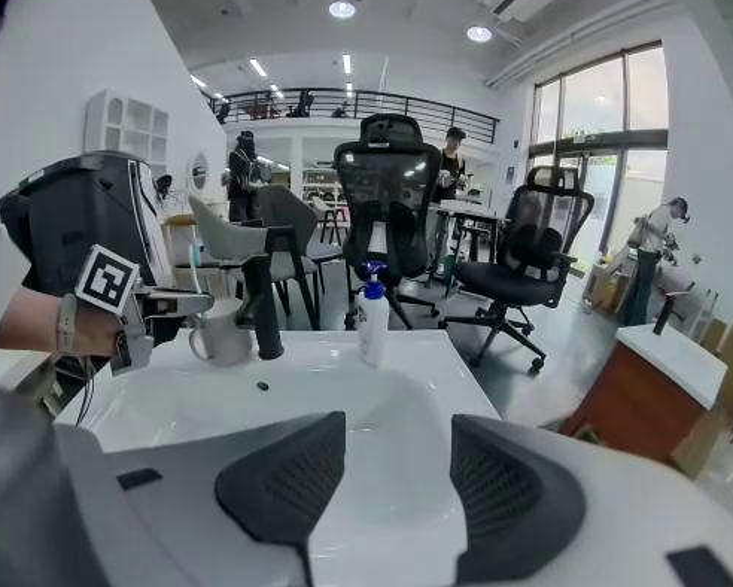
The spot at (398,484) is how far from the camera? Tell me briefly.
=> 21.6cm from the camera.
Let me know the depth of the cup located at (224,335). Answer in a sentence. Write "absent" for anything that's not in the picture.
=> I'd say 33.4cm.
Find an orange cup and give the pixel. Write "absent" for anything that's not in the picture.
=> absent
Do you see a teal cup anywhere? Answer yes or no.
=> no
